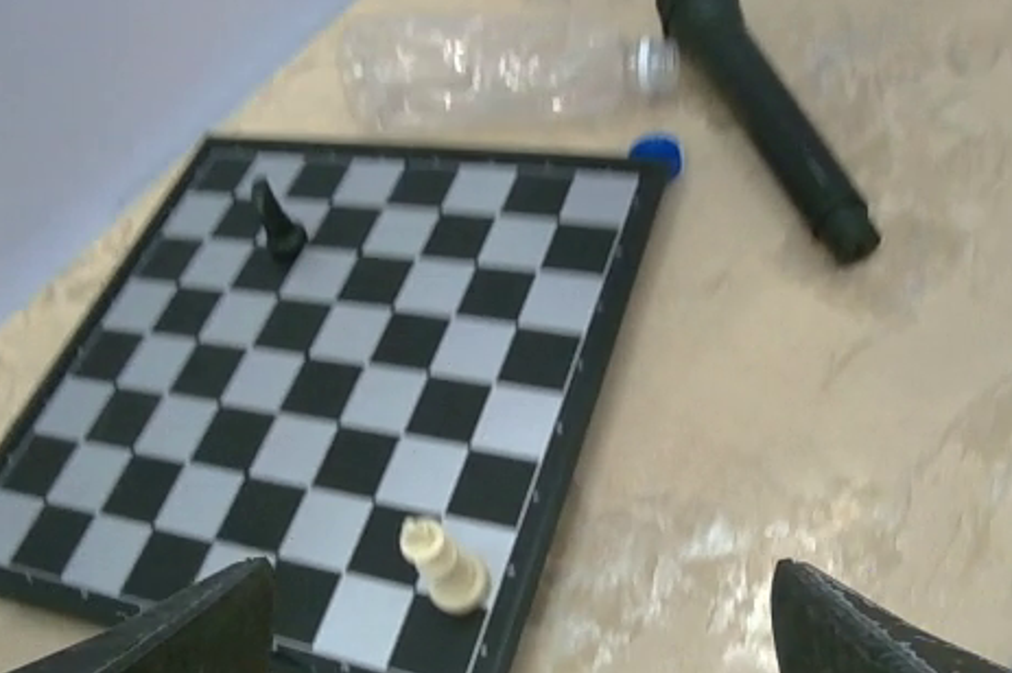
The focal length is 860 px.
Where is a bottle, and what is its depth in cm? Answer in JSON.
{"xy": [418, 73], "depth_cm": 52.7}
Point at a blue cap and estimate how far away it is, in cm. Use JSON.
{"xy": [656, 147], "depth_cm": 47.8}
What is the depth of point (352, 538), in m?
0.38
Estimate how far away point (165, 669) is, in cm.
10.7
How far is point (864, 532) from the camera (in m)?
0.36
